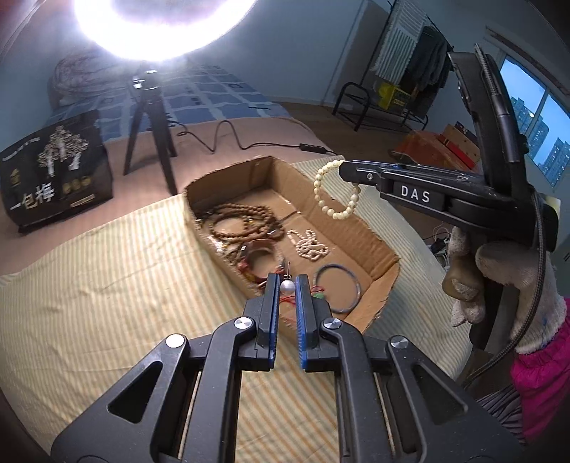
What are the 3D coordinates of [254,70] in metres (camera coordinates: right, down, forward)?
(-0.239, -1.196, 1.381)

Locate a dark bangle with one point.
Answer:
(337, 289)

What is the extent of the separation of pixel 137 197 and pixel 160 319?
205mm

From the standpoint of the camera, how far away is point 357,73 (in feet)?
5.855

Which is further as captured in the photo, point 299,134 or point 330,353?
point 299,134

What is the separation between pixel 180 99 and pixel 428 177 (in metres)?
0.801

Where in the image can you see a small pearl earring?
(287, 286)

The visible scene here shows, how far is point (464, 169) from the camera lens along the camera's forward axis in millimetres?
1183

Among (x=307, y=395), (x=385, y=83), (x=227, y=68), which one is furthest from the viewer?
(x=385, y=83)

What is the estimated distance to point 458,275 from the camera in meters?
0.102

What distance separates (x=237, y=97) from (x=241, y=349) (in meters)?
0.867

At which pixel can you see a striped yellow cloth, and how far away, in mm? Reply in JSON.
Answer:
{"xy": [107, 278], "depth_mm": 199}

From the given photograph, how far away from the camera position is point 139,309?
19.3cm

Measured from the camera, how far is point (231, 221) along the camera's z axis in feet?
0.991

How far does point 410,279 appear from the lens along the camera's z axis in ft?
1.077

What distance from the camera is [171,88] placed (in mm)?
683

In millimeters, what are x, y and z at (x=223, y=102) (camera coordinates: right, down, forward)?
(-214, -427, 659)

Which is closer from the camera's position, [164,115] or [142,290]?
[142,290]

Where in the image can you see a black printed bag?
[53,171]

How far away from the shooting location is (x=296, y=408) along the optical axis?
0.170 m

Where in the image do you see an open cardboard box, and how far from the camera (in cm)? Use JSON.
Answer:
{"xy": [356, 240], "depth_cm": 30.3}

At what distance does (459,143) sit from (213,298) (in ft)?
6.531
